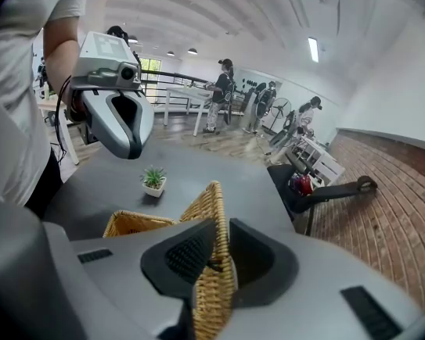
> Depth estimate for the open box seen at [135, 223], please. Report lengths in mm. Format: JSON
{"answer_mm": 203}
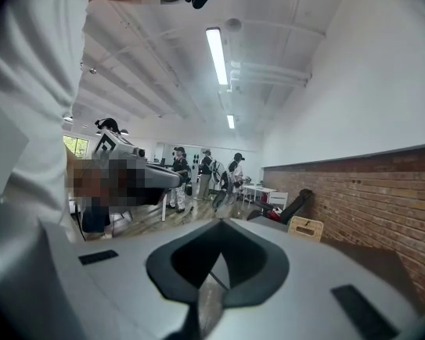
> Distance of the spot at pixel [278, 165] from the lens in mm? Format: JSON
{"answer_mm": 2775}
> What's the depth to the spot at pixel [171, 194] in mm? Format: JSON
{"answer_mm": 2815}
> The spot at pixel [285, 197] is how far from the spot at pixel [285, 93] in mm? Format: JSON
{"answer_mm": 2323}
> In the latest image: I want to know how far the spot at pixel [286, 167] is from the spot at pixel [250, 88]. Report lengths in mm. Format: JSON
{"answer_mm": 2109}
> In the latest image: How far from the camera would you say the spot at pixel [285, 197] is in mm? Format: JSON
{"answer_mm": 2054}
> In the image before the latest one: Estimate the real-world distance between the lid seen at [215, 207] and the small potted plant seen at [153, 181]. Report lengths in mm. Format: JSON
{"answer_mm": 234}
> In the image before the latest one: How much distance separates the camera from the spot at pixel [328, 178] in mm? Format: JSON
{"answer_mm": 1140}
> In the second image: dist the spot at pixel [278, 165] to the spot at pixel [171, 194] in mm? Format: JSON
{"answer_mm": 2786}
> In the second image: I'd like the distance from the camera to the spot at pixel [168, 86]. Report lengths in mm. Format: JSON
{"answer_mm": 3135}
